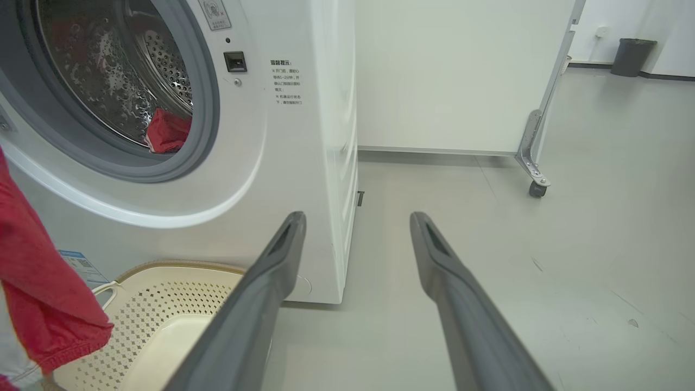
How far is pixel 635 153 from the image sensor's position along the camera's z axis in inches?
38.90

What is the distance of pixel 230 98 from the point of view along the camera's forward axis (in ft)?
0.989

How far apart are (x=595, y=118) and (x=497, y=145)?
3.096ft

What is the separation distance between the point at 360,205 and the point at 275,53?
571 millimetres

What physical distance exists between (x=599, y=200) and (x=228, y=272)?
1.012 m

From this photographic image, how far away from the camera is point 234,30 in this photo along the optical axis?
0.260 m

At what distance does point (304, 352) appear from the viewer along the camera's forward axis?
18.28 inches

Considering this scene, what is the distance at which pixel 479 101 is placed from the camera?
780mm

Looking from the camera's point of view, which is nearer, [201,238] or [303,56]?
[303,56]

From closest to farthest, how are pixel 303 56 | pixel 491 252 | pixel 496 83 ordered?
pixel 303 56, pixel 491 252, pixel 496 83

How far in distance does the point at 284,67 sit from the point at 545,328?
1.942ft

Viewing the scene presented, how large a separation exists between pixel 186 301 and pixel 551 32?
1.049 metres

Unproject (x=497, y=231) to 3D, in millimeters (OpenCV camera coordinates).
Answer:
(391, 39, 685)

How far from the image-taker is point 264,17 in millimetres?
244

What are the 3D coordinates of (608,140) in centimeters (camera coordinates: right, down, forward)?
(112.3, -32.7, 108.9)

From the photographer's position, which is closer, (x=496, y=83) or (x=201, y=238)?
(x=201, y=238)

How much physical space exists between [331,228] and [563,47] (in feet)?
2.606

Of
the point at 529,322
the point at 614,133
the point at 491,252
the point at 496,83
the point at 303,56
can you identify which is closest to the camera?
the point at 303,56

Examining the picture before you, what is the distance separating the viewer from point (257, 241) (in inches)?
16.18

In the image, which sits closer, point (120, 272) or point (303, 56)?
point (303, 56)

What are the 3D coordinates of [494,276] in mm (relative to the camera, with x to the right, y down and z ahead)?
(323, 130, 573)

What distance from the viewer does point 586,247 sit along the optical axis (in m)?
0.621

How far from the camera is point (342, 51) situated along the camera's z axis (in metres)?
0.413
